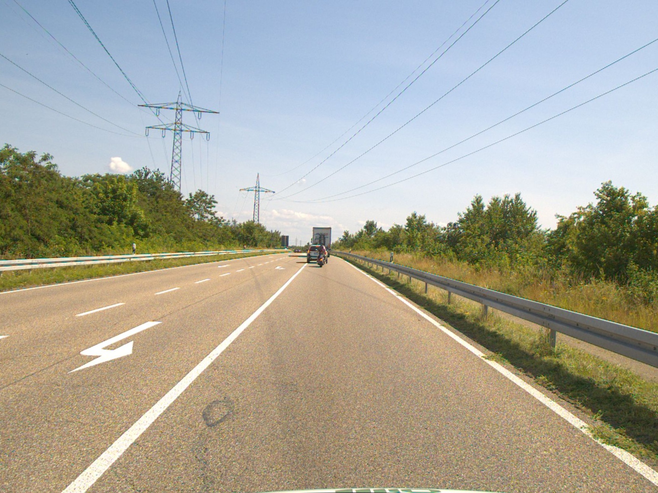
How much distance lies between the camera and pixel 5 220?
33.9 metres

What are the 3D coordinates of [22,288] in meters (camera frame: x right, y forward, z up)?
(-9.24, 20.42, -1.20)

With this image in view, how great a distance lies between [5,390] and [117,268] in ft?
77.9

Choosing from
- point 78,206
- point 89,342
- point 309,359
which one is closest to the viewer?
point 309,359

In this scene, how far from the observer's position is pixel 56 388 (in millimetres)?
7004

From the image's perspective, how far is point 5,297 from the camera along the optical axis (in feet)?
57.2

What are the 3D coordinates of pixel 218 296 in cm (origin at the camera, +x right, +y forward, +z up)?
(-315, 1921, -137)

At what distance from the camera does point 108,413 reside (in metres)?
6.00

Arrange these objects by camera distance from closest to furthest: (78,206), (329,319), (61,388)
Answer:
1. (61,388)
2. (329,319)
3. (78,206)

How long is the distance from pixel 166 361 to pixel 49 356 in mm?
1643

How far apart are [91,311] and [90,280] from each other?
1137cm

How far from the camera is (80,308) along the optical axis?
15066mm

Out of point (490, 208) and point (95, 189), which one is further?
point (490, 208)

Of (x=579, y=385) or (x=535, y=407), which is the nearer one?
(x=535, y=407)

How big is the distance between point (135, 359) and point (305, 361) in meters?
2.19

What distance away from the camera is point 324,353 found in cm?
941

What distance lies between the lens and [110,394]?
672 centimetres

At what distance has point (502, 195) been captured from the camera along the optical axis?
7359 cm

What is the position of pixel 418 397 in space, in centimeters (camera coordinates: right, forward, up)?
(91, 670, -145)

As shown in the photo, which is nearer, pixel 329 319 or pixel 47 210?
pixel 329 319

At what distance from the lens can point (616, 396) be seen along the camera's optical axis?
640 cm

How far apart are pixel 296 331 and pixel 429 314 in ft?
14.3

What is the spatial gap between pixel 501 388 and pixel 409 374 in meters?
1.19
